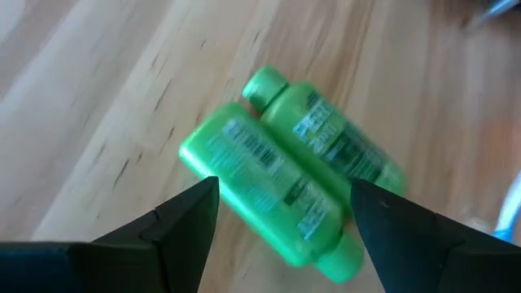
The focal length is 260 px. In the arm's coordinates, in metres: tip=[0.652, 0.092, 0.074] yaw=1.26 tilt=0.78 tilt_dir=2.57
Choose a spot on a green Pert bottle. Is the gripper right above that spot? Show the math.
Green Pert bottle: at (282, 203)
Where the gripper would land: (279, 200)
Gap right in the picture: about 0.003 m
Gap up in the picture: about -0.001 m
Picture right, in the arm's axes = (cos(yaw), sin(yaw)) = (cos(1.26), sin(1.26)) = (0.306, 0.952)
Picture up, in the arm's axes = (-sin(yaw), cos(yaw)) = (-0.952, 0.306)
Move = gap right * picture right + gap up * picture up = 0.003 * (0.306, 0.952) + (-0.001) * (-0.952, 0.306) = (0.002, 0.003) m
New position = tip + move = (0.652, 0.092) + (0.002, 0.003) = (0.654, 0.095) m
Length of the move = sqrt(0.002^2 + 0.003^2) = 0.004 m
Lined up (within 0.02 m)? 0.004 < 0.02, so yes
